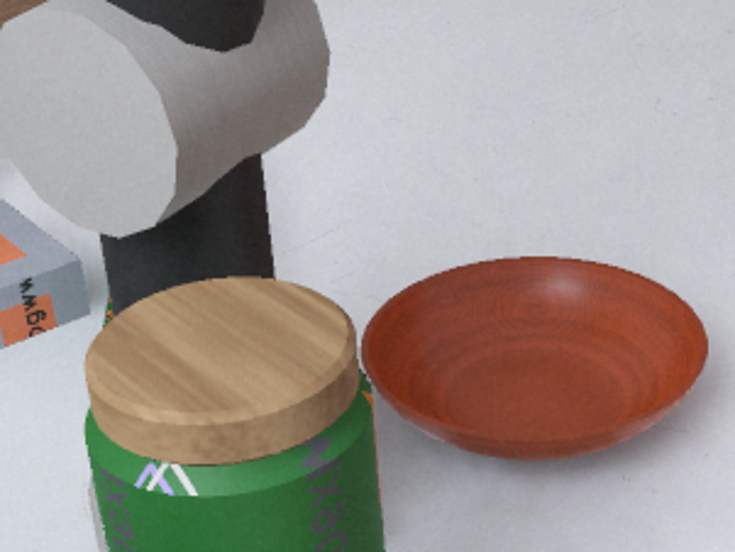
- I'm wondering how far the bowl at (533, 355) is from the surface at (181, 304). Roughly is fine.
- ~27 cm
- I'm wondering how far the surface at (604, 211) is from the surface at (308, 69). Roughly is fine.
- ~32 cm
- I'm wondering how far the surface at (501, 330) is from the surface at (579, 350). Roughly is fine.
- ~3 cm
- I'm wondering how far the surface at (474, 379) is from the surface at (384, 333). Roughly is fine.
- ~4 cm
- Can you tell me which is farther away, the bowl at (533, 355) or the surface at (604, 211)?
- the surface at (604, 211)
